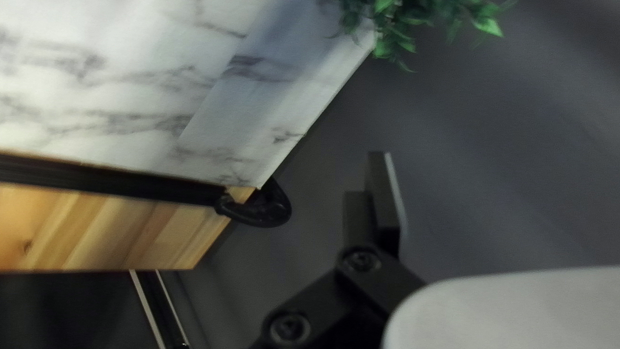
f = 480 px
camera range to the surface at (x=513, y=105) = 496mm.
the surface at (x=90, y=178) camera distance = 469mm.
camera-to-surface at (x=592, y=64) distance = 460mm.
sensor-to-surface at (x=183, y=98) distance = 461mm.
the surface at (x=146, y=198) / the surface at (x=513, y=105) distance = 398mm.
